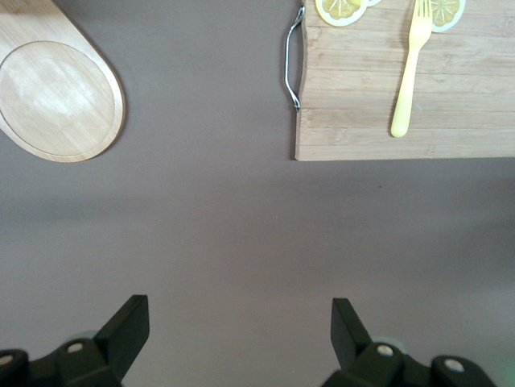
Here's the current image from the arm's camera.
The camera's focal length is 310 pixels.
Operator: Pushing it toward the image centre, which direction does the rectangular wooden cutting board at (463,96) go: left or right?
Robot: left
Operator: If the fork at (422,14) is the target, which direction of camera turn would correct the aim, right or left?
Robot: right
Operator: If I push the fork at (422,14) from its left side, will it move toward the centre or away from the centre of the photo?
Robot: away from the centre
